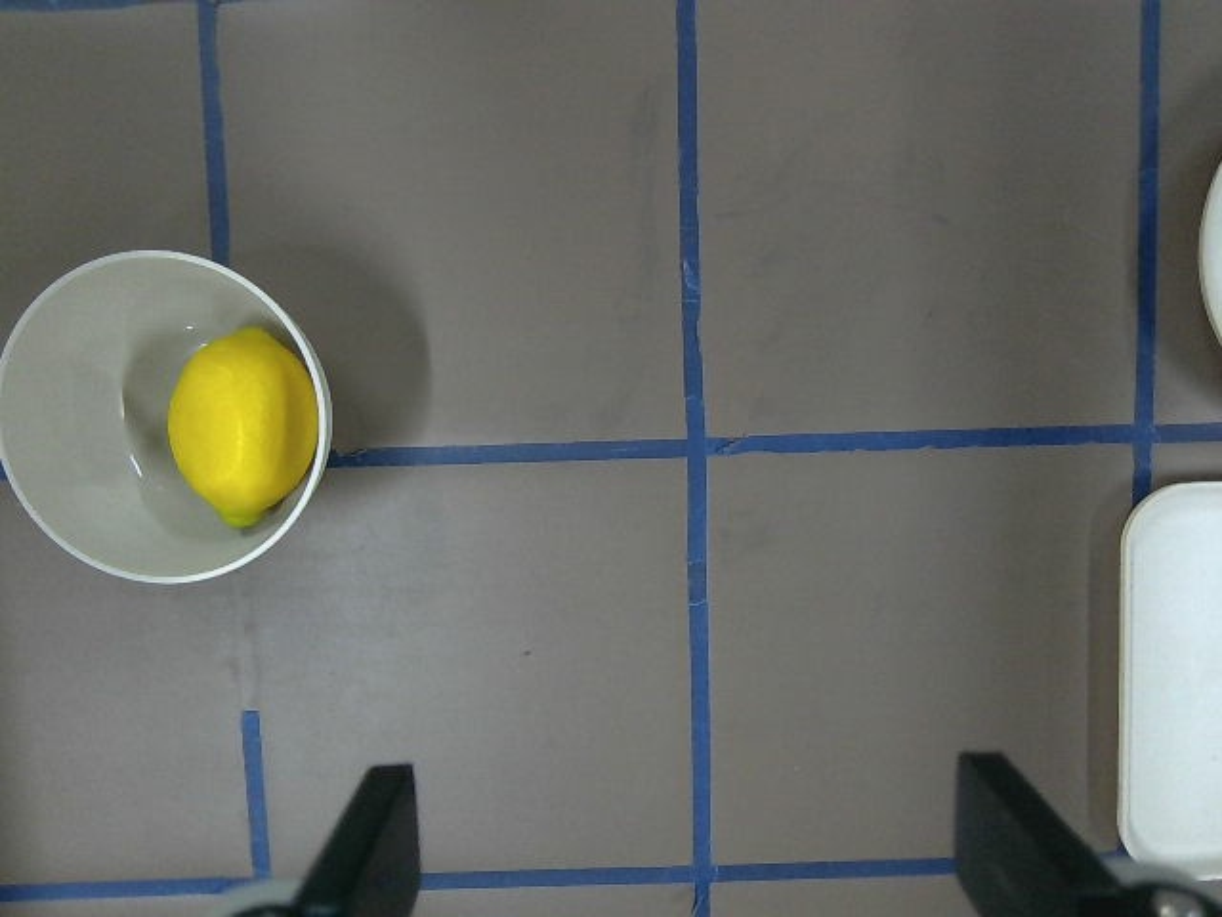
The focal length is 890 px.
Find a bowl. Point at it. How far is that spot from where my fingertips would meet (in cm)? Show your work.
Where the fingertips would meet: at (680, 778), depth ≈ 16.0 cm
Bowl: at (96, 354), depth ≈ 43.4 cm
Forward = object depth - fingertip depth = 43.4 - 16.0 = 27.4 cm
Right of the fingertips ≈ -26.6 cm
Down from the fingertips ≈ -10.9 cm
Distance = sqrt(forward^2 + right^2 + down^2) = sqrt(27.4^2 + (-26.6)^2 + (-10.9)^2) = 39.7 cm
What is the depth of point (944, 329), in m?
0.46
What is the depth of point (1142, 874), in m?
0.49
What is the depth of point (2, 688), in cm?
48.7
